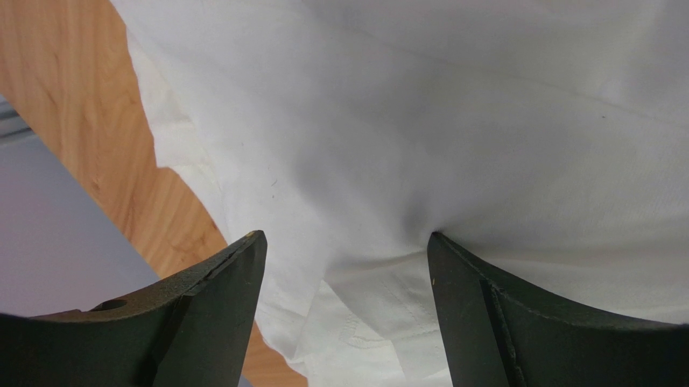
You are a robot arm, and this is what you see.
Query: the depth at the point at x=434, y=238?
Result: 5.4 in
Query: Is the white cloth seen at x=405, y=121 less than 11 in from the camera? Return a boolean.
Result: true
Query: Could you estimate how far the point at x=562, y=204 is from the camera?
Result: 4.4 in
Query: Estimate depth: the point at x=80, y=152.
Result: 12.7 in
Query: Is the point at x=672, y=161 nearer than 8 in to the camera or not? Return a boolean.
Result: true
